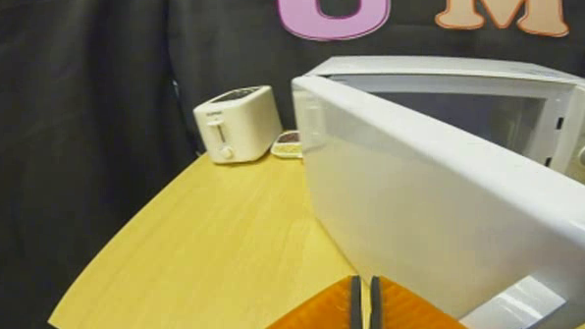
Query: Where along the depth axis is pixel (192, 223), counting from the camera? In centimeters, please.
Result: 47.4cm
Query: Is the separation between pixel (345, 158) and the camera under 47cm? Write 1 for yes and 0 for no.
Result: 1
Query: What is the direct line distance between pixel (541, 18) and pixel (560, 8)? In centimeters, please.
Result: 7.3cm
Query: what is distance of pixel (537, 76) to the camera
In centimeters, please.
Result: 28.2cm
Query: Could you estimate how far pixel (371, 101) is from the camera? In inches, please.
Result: 8.5in
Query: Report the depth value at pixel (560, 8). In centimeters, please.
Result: 44.8cm
